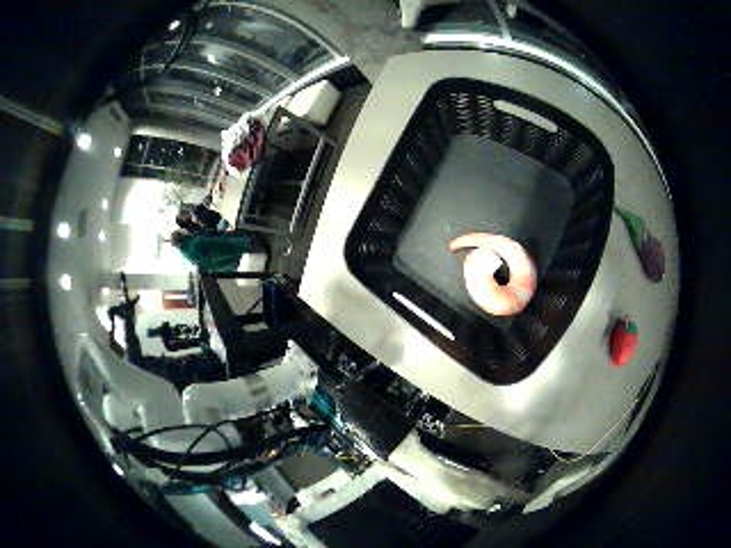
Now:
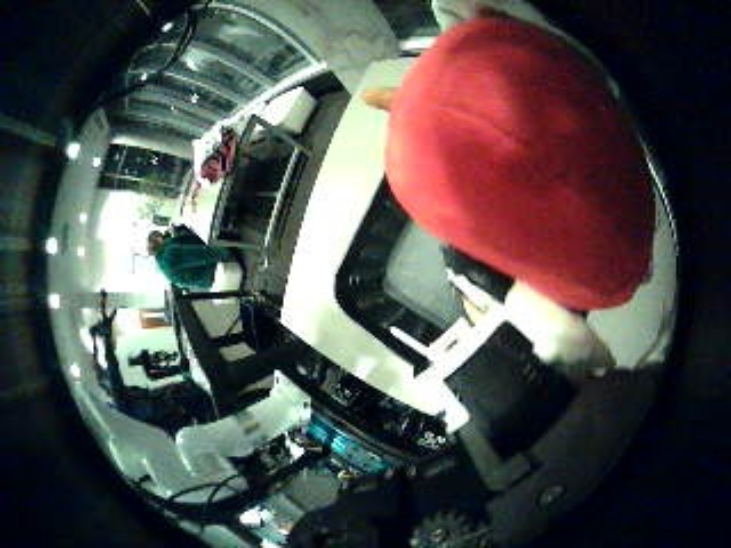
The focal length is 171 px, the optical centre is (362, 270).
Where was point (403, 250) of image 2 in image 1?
[412, 227]
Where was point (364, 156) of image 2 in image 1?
[381, 143]
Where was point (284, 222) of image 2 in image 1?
[309, 210]
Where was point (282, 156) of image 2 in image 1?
[308, 146]
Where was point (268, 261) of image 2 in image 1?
[292, 246]
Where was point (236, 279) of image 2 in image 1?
[261, 262]
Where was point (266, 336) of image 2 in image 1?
[284, 314]
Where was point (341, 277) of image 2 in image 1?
[351, 242]
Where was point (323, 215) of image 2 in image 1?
[342, 197]
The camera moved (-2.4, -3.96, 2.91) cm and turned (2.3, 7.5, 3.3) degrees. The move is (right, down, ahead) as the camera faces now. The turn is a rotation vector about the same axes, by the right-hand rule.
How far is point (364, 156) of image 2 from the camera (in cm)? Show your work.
Same point in image 1: (381, 143)
Lens distortion: too large to triangulate
Depth by eye ≈ 35.9 cm
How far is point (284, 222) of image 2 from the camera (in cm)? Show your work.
Same point in image 1: (309, 210)
Lens distortion: small
With the camera's turn undone = (309, 210) rotated by (-2.3, -7.5, -3.3) degrees = (281, 219)
Parallax in x = 281 - 284 = -3 px, too small to triangulate
Depth by eye ≈ 144.5 cm
